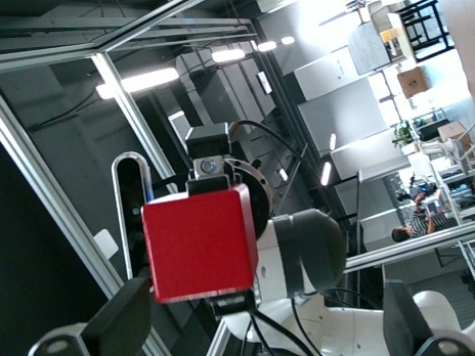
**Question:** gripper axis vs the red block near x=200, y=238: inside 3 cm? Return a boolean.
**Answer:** false

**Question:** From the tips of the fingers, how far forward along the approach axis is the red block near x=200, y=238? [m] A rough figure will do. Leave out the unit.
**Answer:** 0.07

